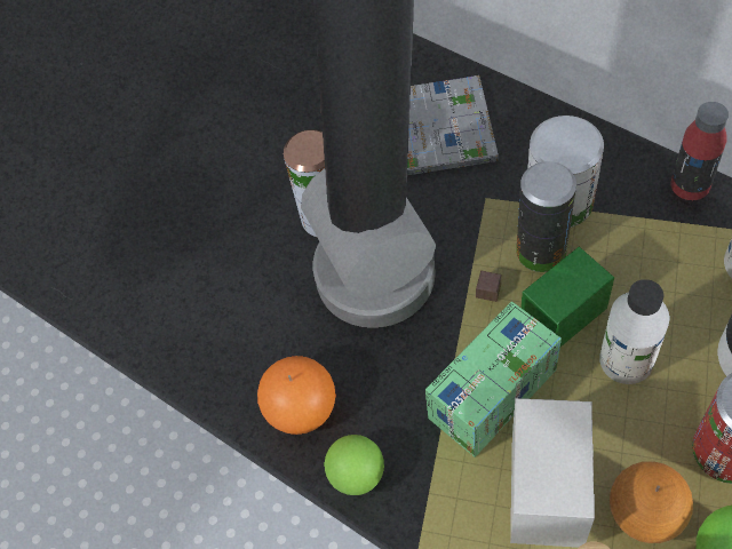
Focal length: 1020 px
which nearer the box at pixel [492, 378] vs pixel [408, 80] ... Pixel [408, 80]
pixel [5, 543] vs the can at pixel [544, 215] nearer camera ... The can at pixel [544, 215]
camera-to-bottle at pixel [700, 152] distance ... 104.4cm
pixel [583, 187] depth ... 104.7cm
